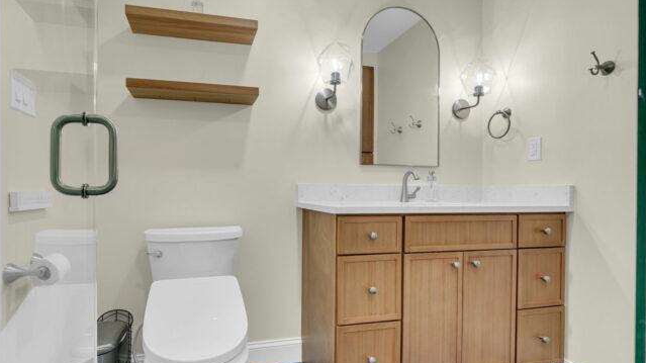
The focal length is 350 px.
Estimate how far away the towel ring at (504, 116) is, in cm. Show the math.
Endpoints: (499, 109), (499, 139)
Real size ≈ 18.2 cm
Size in pixels = 139 - 109 = 30 px
Depth = focal length · real size / size in pixels = 350 · 18.2 / 30 = 212.3 cm
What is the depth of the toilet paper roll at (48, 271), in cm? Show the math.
Endpoints: (26, 269), (70, 269)
Real size ≈ 11.8 cm
Size in pixels = 70 - 26 = 44 px
Depth = focal length · real size / size in pixels = 350 · 11.8 / 44 = 93.9 cm
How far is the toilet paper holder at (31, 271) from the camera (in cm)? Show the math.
Endpoints: (2, 273), (50, 268)
Real size ≈ 12.2 cm
Size in pixels = √((50 - 2)² + (273 - 268)²) = 48 px
Depth = focal length · real size / size in pixels = 350 · 12.2 / 48 = 89.0 cm
